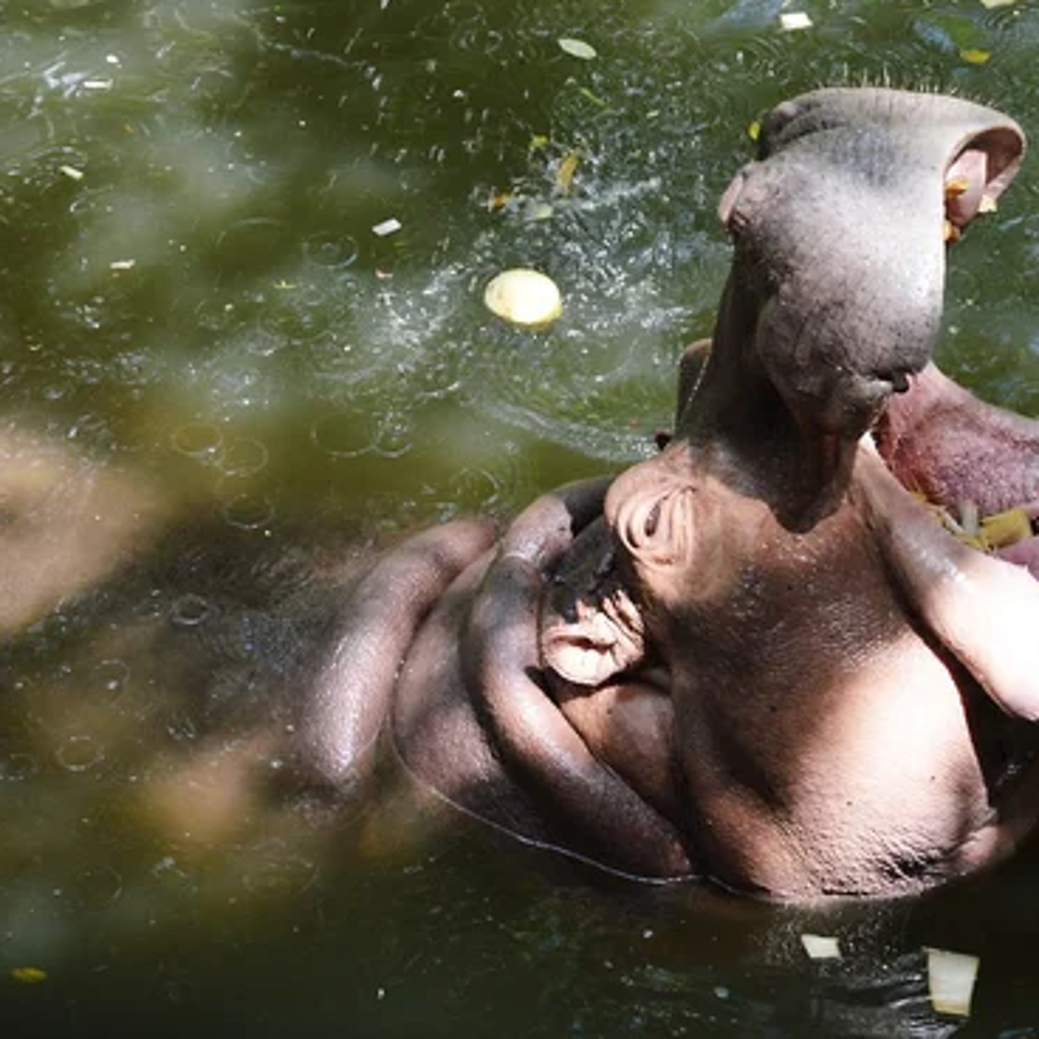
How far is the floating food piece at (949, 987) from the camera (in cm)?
428.1
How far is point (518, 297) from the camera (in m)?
5.97
